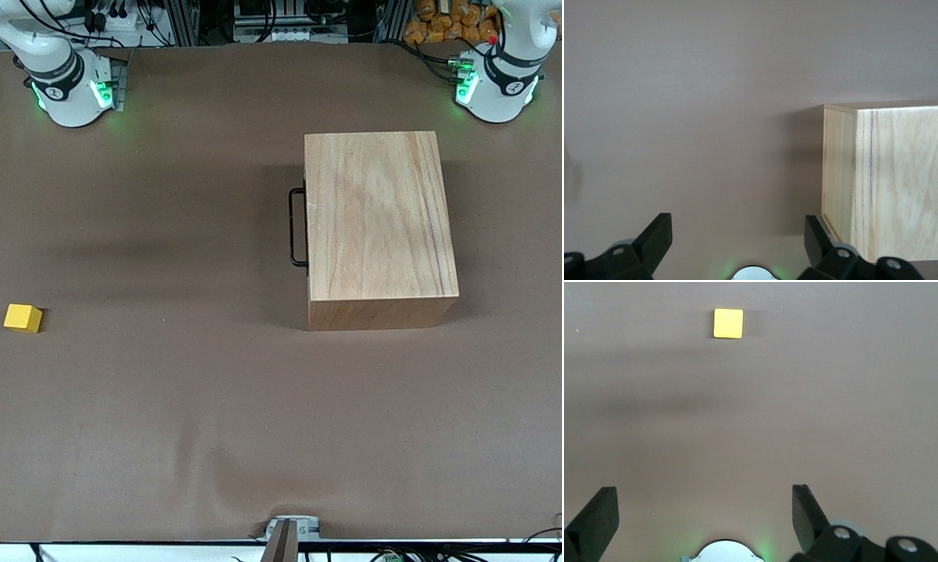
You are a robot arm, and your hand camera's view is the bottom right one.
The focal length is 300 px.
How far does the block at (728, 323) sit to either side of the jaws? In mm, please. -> right 21 mm
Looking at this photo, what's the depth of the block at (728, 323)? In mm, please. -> 527 mm
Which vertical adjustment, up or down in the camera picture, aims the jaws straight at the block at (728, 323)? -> up
